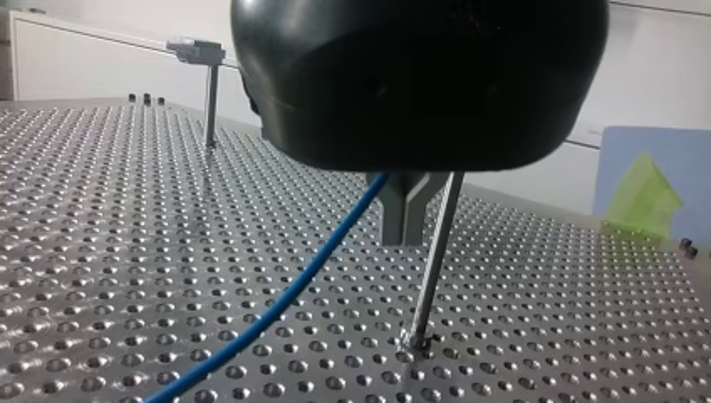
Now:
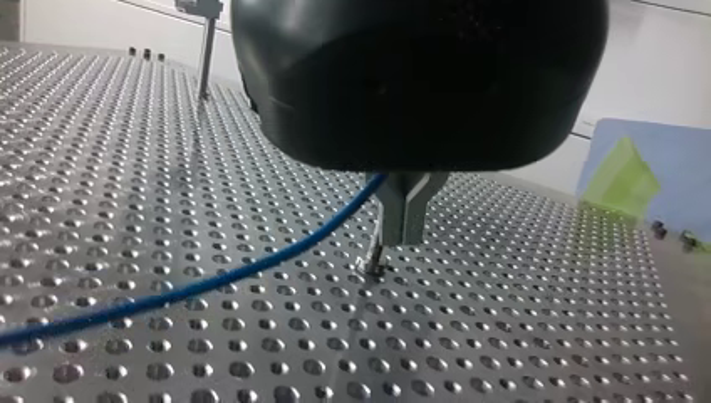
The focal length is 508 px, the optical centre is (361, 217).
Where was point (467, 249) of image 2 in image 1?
[506, 298]
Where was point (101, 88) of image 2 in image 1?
[107, 145]
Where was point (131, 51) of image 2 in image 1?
[131, 98]
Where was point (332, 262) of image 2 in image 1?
[375, 334]
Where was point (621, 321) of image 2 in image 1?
[679, 369]
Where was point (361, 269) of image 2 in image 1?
[406, 342]
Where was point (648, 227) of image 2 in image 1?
[676, 246]
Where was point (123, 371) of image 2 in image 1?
out of view
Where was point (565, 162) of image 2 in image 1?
[574, 173]
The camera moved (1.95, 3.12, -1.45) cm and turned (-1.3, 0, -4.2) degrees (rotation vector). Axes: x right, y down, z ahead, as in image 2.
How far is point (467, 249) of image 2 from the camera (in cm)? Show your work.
Match in image 1: (506, 298)
Lens distortion: small
Corrected for the turn = (506, 298) rotated by (1.3, 0, 4.2) degrees = (500, 297)
Disparity in y = 297 − 249 = 48 px
Pixels from centre = 297 − 217 = 80 px
Depth = (focal length × move down − pixels from centre × move ahead) / disparity = (508 × 3.12 − 80 × (-1.45)) / 48 = (1584.96 − (-116)) / 48 = 1700.96 / 48 = 35.4 cm
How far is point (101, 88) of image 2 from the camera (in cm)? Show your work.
Match in image 1: (107, 145)
Lens distortion: small
Corrected for the turn = (107, 145) rotated by (1.3, 0, 4.2) degrees = (112, 115)
Disparity in y = 115 − 88 = 27 px
Pixels from centre = 115 − 217 = -102 px
Depth = (focal length × move down − pixels from centre × move ahead) / disparity = (508 × 3.12 − (-102) × (-1.45)) / 27 = (1584.96 − 147.9) / 27 = 1437.06 / 27 = 53.2 cm
